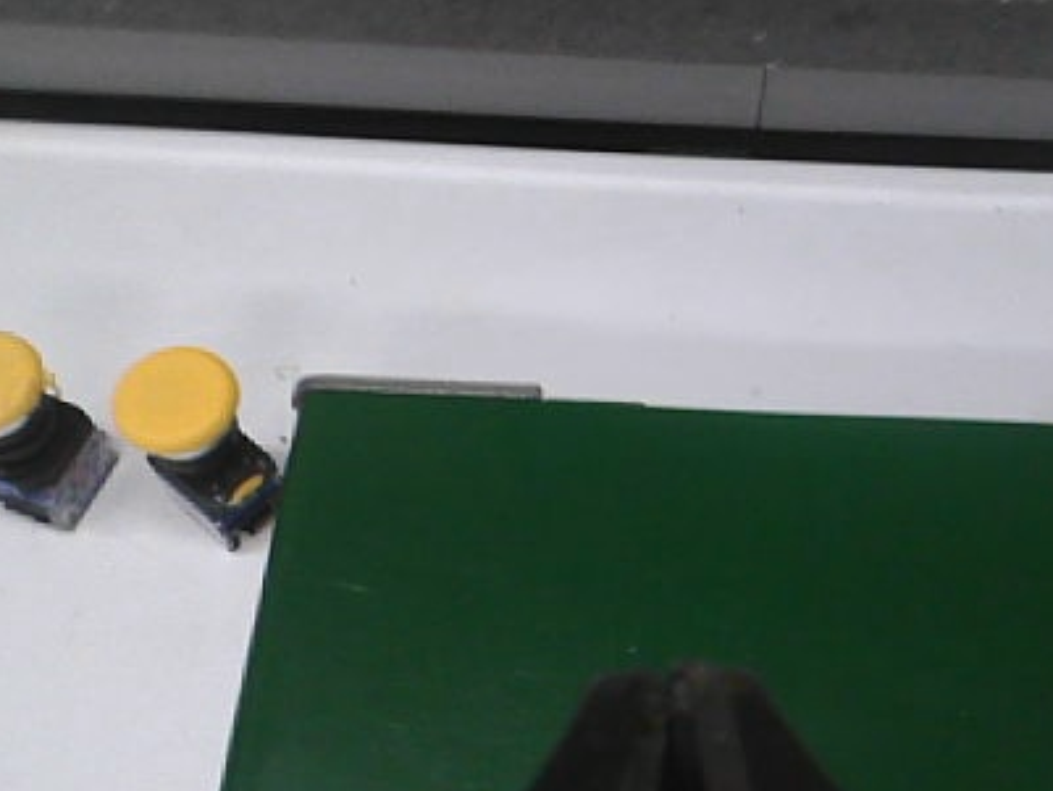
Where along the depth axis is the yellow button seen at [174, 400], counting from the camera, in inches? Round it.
roughly 16 inches
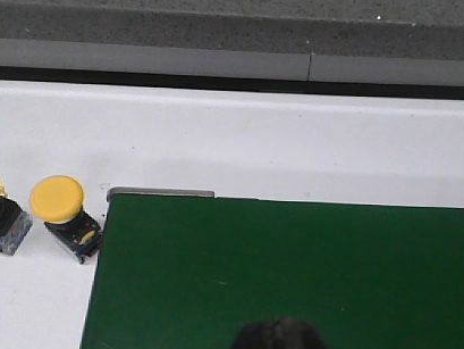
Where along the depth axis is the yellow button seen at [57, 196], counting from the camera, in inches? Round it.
roughly 16 inches
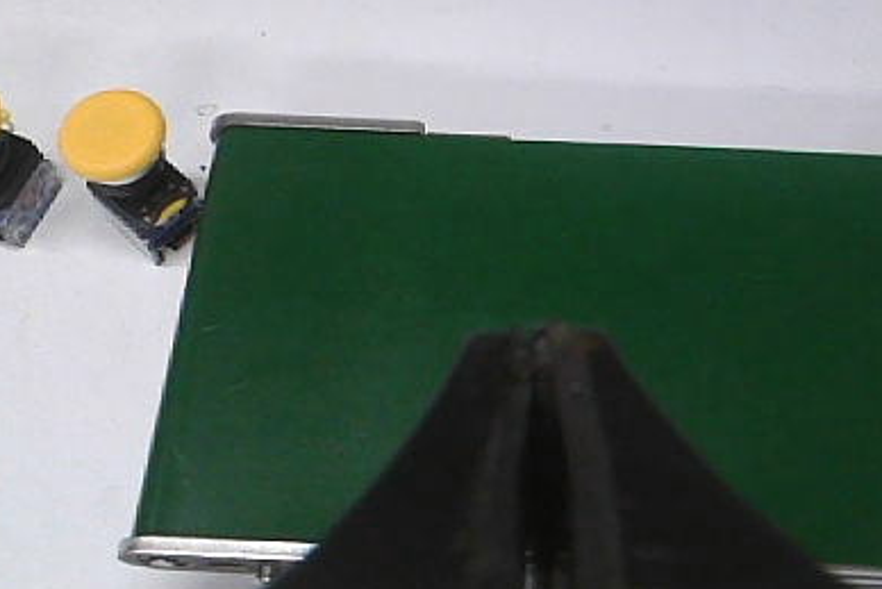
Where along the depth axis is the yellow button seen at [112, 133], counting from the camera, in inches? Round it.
roughly 16 inches
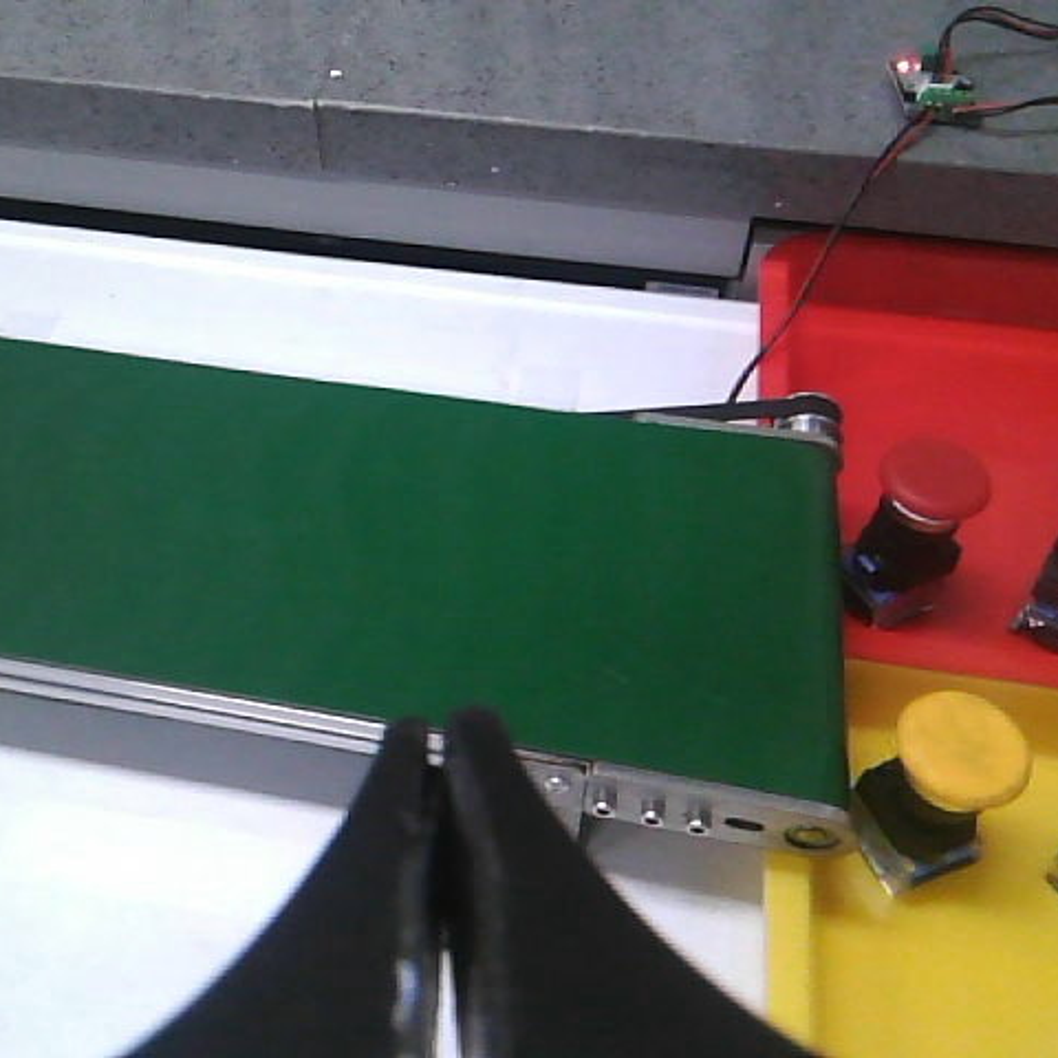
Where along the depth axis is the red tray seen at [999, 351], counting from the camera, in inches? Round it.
roughly 21 inches
